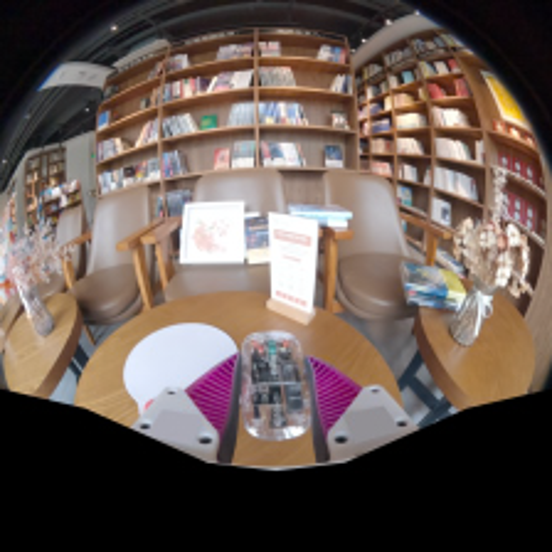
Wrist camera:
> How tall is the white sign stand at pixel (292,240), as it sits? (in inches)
About 8.2 inches.
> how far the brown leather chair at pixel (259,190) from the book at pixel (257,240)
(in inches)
About 10.1 inches.
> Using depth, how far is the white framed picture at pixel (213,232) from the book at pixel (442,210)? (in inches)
About 90.7 inches.
